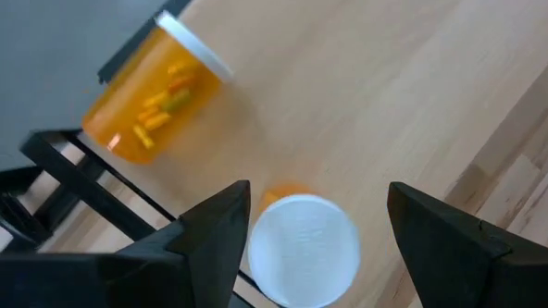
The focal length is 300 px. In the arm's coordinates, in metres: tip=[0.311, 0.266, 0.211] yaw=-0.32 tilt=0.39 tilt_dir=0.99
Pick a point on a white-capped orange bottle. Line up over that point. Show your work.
White-capped orange bottle: at (303, 246)
Going straight down, the gripper lands at: (326, 196)
Offset right in the image ≈ -0.010 m
Offset up in the image ≈ -0.015 m
Image right, in the arm's axes = (cos(yaw), sin(yaw)) = (cos(-0.32), sin(-0.32)) = (0.949, -0.315)
Image up, in the arm's axes = (-sin(yaw), cos(yaw)) = (0.315, 0.949)
Move = offset right × image right + offset up × image up = -0.010 × (0.949, -0.315) + (-0.015) × (0.315, 0.949) = (-0.014, -0.011) m
Target = tip + move = (0.311, 0.266) + (-0.014, -0.011) = (0.297, 0.255) m
Distance to move = √((-0.014)² + (-0.011)²) = 0.018 m
Lined up already (within 0.02 m)? 0.018 < 0.02, so yes
